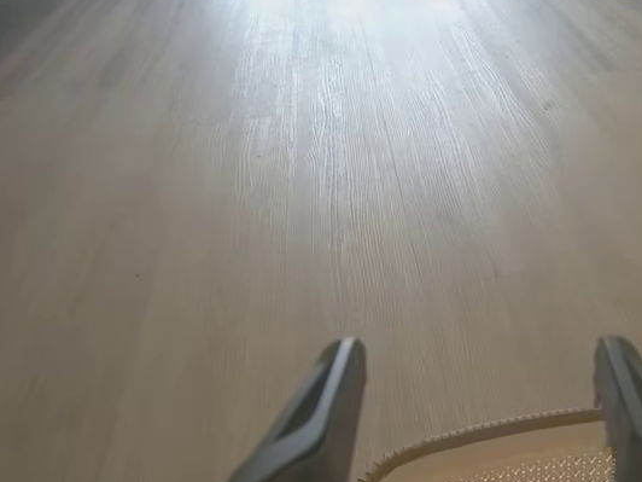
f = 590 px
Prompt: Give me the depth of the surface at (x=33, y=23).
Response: 83.4 inches

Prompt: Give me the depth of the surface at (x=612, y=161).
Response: 36.2 inches

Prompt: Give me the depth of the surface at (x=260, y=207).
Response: 40.5 inches

